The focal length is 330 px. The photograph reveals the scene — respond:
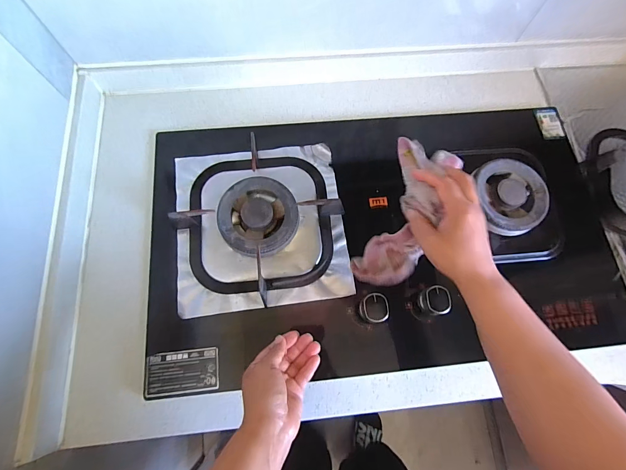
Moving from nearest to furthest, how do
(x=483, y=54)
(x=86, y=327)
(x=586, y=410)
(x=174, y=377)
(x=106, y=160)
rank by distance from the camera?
(x=586, y=410)
(x=174, y=377)
(x=86, y=327)
(x=106, y=160)
(x=483, y=54)

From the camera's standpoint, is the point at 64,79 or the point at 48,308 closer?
the point at 48,308

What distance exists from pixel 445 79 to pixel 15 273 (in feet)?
2.791

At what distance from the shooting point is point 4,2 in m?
0.449

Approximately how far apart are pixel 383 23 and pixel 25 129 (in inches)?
23.65

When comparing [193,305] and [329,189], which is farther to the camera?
[329,189]

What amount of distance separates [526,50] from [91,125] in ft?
2.924

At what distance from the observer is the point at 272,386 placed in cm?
38.9

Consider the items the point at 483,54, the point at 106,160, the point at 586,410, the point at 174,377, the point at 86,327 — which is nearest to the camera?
the point at 586,410

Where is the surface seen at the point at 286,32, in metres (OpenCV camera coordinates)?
(-0.048, -0.363, 0.580)

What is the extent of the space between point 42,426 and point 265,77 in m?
0.670

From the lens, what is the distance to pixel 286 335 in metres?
0.460

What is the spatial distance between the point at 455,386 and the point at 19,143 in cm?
74.3

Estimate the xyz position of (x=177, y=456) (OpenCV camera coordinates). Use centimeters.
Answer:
(-38.9, 63.3, 96.3)

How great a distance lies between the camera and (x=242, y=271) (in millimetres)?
524

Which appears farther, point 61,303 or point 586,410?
point 61,303

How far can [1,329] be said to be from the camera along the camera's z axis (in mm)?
453

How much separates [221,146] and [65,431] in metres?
0.507

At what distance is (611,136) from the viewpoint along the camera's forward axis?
70.6 centimetres

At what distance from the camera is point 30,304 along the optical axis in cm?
49.4

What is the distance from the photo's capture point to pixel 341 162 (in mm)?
601

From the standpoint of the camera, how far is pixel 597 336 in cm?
65.0

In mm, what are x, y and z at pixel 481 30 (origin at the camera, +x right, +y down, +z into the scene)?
(330, -401, 634)
